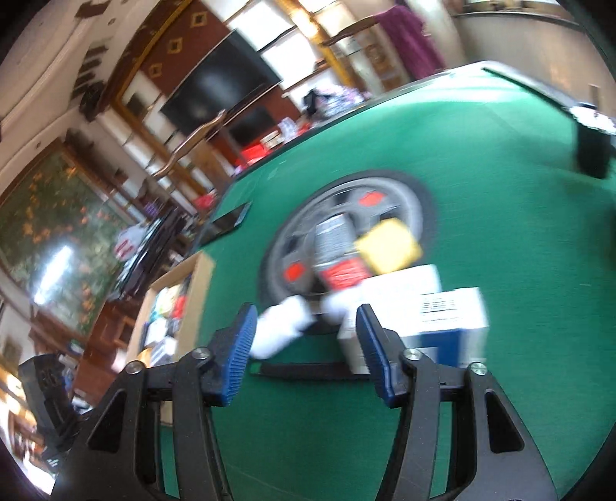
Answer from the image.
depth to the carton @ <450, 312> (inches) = 3.9
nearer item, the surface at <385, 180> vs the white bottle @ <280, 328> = white bottle @ <280, 328>
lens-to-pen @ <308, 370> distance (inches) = 6.8
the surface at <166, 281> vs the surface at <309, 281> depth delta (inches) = 7.7
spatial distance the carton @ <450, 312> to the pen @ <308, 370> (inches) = 4.7
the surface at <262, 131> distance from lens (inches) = 85.1
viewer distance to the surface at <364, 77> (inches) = 61.0
